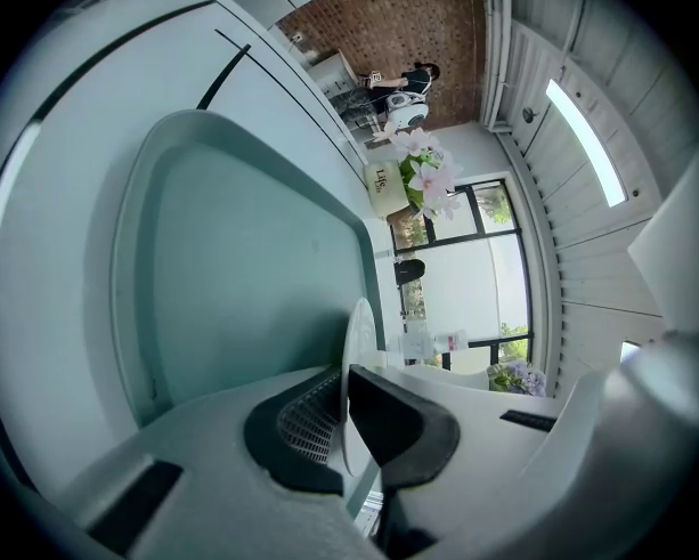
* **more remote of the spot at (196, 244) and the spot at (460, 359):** The spot at (460, 359).
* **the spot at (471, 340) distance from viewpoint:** 2.3 m.
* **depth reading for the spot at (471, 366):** 2.3 m.
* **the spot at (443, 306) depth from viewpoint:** 2.6 m.
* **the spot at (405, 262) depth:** 2.6 m.
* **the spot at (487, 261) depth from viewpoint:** 2.3 m.
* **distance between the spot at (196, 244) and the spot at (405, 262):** 2.8 m.
